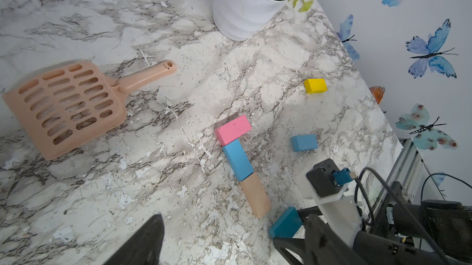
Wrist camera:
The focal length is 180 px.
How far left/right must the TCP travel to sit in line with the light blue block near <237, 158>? right by 0.8 centimetres
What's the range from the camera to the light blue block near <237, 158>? 28.9 centimetres
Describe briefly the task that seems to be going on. Arranging small coloured blocks
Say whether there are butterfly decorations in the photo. Yes, there are.
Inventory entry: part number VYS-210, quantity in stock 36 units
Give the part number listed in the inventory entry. VYS-210
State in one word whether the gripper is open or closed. Open
